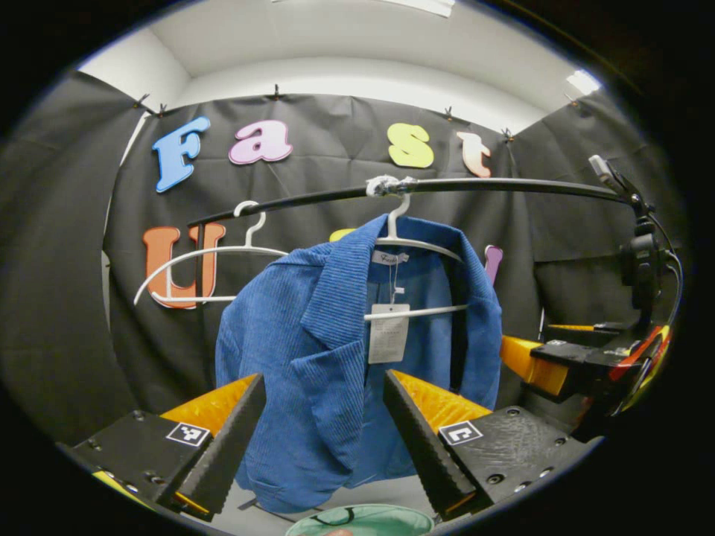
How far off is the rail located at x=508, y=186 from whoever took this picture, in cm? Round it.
22 centimeters
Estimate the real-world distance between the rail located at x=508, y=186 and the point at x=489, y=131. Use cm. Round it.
96 centimeters
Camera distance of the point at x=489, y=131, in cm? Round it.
80 centimeters
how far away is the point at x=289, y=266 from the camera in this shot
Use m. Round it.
0.23 meters
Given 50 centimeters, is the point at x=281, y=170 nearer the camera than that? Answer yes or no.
no
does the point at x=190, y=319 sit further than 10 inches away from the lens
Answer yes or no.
yes
